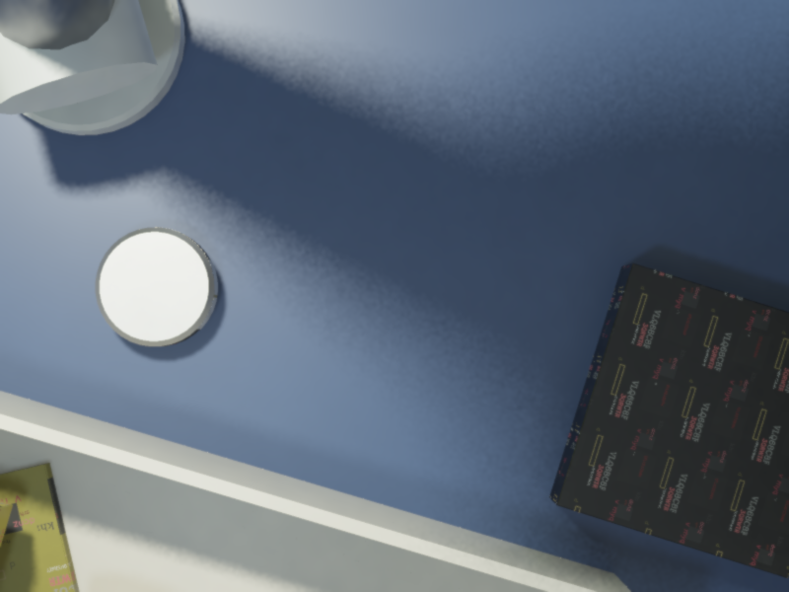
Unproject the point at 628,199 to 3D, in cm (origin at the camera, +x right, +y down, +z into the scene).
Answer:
(17.0, -7.0, 140.9)

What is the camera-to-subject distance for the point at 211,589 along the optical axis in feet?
4.59

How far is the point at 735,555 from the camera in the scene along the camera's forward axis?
1.33 meters

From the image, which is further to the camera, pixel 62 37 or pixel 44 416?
pixel 44 416

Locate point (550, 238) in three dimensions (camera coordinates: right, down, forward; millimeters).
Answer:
(114, -42, 1409)

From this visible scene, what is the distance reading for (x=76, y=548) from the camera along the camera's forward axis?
4.597 ft

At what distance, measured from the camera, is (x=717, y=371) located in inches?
52.67

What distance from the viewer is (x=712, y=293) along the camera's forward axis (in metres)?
1.34

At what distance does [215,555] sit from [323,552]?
3.09 inches

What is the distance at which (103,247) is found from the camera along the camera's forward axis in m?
1.41

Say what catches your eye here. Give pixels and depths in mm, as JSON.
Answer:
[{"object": "can", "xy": [156, 287], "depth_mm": 1373}]

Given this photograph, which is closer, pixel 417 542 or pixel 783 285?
pixel 417 542

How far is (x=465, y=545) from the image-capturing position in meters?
1.28

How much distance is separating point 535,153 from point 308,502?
0.33 metres

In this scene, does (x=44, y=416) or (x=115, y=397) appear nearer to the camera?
(x=44, y=416)

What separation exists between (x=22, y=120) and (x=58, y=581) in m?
0.33

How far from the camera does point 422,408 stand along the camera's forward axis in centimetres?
140.6

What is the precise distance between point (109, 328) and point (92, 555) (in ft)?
0.54
